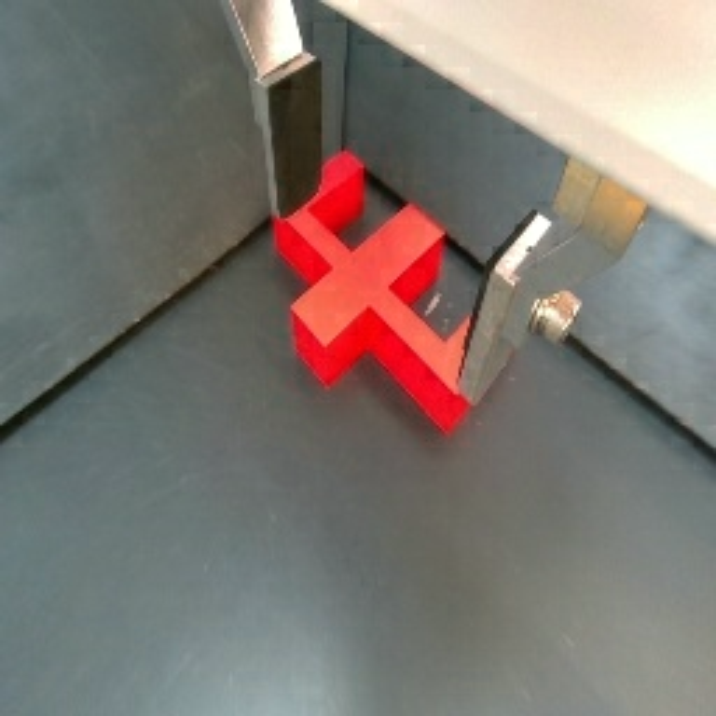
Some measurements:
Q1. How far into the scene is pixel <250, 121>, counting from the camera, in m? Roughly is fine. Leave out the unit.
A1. 0.30

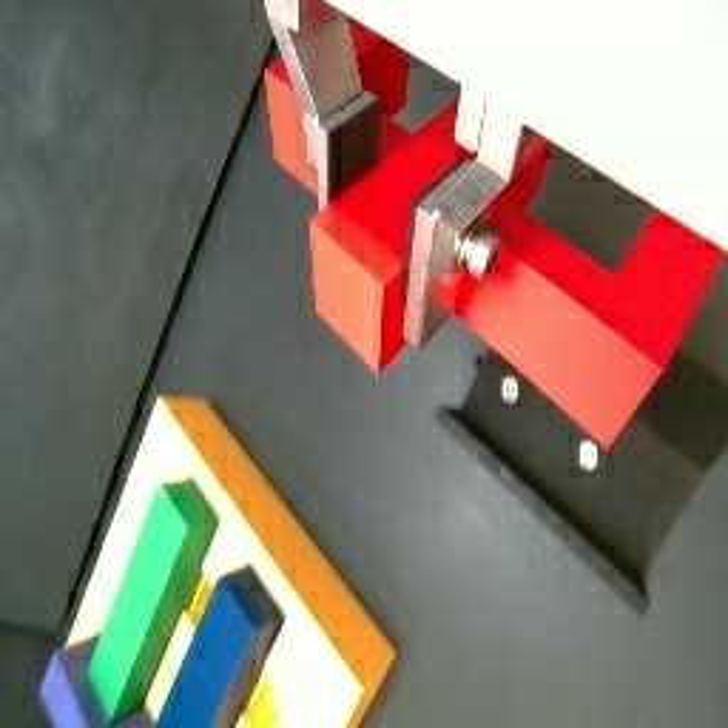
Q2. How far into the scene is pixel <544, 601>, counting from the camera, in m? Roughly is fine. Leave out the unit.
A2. 0.26

